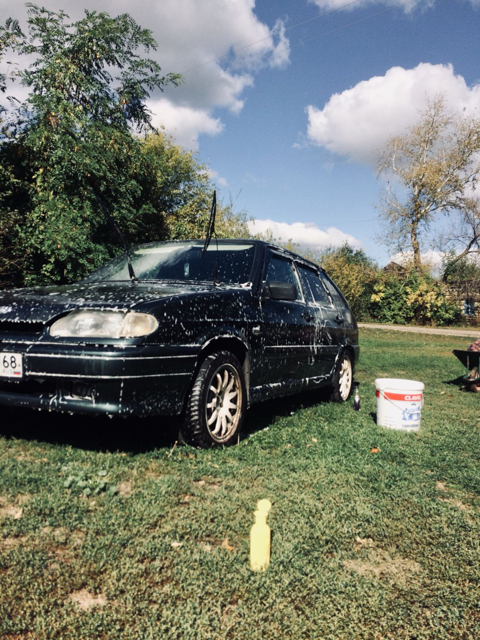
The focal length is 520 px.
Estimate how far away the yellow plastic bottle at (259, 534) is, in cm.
225.4
